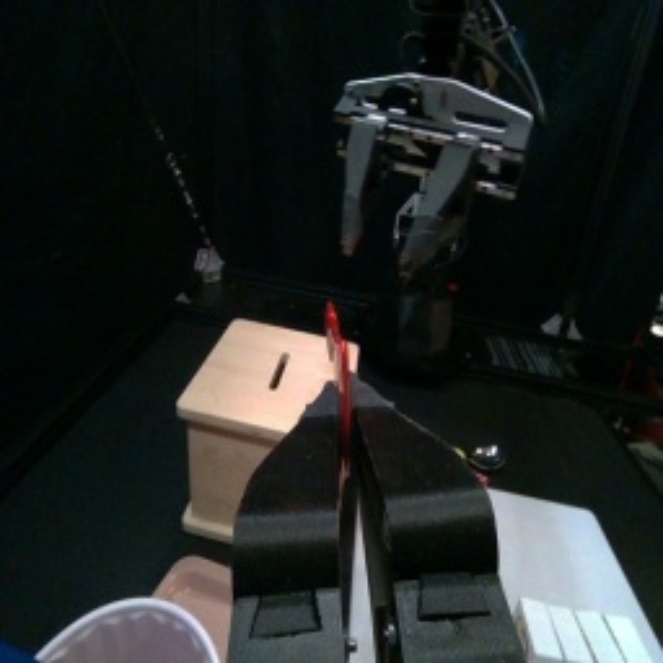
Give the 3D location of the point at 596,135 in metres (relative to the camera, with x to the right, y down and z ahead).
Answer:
(0.475, -0.266, 0.720)

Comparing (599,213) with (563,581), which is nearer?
(563,581)

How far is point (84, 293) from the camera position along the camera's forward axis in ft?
1.61

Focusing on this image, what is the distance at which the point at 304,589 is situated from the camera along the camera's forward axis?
7.0 centimetres

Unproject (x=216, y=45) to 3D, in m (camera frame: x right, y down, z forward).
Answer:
(-0.206, -0.384, 0.714)

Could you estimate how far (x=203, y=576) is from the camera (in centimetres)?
33.5

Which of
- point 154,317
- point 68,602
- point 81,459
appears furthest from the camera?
point 154,317

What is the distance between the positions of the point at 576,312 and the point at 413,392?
17.09 inches

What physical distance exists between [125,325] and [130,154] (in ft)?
0.59

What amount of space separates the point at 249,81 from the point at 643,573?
777mm

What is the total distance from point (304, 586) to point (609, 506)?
544 mm

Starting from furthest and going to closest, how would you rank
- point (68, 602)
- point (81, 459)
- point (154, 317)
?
1. point (154, 317)
2. point (81, 459)
3. point (68, 602)

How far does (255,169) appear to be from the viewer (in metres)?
0.78

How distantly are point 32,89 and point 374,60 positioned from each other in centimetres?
51.4

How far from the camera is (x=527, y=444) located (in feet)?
1.80

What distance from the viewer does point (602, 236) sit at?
772mm

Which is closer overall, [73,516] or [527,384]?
[73,516]

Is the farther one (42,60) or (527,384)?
(527,384)

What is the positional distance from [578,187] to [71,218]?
816mm

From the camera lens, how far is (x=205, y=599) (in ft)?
1.09

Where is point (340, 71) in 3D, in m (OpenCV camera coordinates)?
(0.015, -0.349, 0.715)

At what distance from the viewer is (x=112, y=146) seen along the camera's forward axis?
1.673ft

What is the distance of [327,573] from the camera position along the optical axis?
0.07 meters
